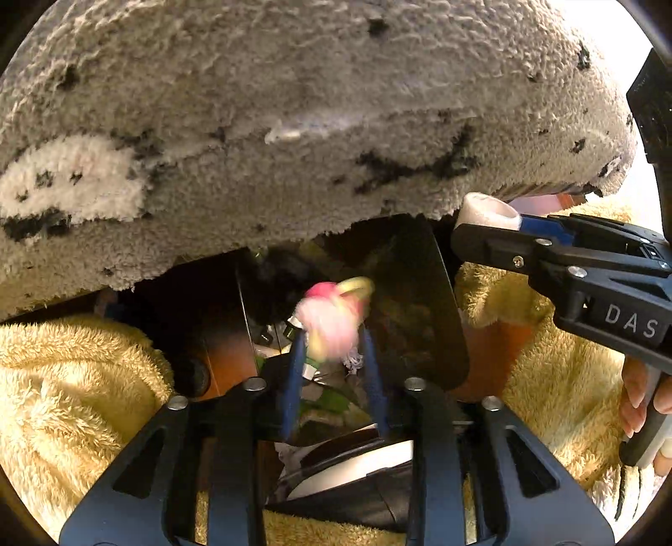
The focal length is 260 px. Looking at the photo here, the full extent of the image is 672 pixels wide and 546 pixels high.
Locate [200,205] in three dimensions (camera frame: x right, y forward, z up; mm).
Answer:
(-65, 108, 31)

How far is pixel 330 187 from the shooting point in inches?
5.32

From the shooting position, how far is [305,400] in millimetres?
363

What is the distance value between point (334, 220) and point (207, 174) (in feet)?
0.316

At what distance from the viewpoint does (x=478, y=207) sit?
11.2 cm

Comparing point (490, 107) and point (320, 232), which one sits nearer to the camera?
point (490, 107)

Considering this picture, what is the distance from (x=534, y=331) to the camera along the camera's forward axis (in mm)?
227

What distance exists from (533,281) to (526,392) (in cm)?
21.8

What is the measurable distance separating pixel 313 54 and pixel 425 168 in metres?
0.101

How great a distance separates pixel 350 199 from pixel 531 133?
140 mm

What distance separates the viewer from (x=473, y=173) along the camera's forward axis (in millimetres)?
154

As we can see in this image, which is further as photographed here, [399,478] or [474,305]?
[474,305]

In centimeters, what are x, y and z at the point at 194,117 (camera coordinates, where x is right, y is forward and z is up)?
(-4.8, 6.6, 5.1)

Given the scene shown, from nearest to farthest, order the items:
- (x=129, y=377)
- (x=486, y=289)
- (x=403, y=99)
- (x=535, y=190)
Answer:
(x=403, y=99) < (x=129, y=377) < (x=535, y=190) < (x=486, y=289)

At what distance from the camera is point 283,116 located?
0.082m

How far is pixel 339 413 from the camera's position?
359mm

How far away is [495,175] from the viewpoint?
0.168m
